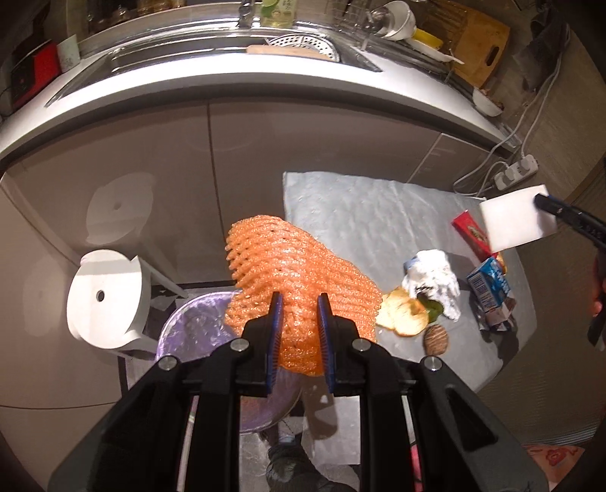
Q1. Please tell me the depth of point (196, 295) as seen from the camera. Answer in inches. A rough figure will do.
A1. Approx. 36 in

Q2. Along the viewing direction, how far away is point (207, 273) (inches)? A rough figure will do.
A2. Approx. 31 in

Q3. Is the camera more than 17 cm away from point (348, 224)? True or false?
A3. True

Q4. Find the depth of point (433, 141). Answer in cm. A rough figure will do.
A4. Approx. 40 cm

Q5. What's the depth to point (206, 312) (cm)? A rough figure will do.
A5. Approx. 40 cm

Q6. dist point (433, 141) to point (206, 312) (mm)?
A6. Approx. 577 mm

